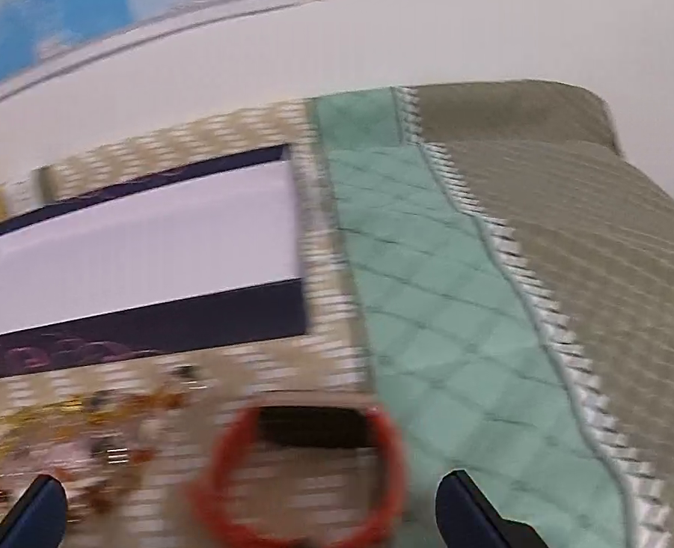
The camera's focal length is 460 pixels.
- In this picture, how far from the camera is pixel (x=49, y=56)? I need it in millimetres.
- 364 millimetres
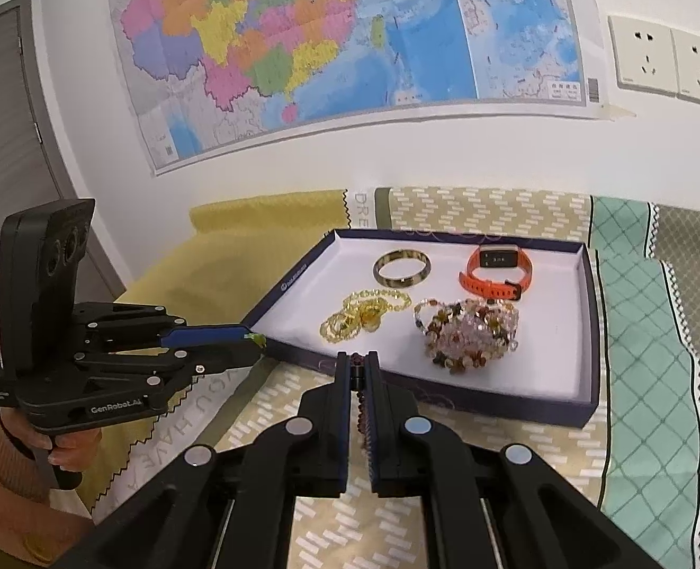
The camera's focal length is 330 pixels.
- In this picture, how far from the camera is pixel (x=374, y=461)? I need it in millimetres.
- 68 millimetres
